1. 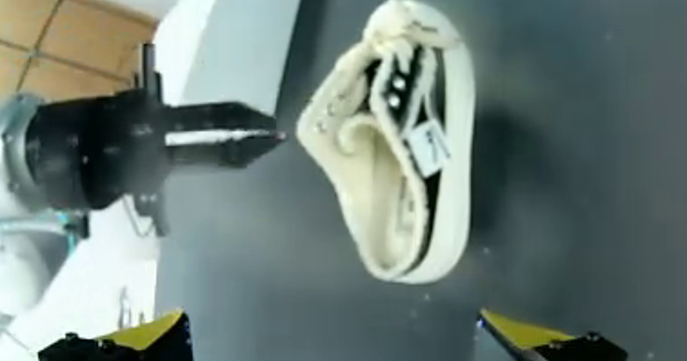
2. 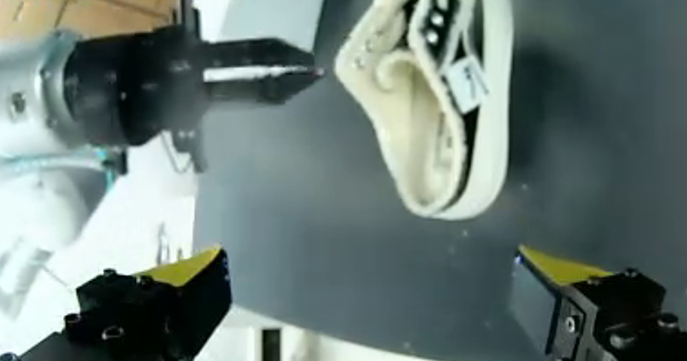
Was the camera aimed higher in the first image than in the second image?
Yes.
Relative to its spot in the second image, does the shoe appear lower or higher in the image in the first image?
Lower.
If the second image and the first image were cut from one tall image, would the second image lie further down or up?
Down.
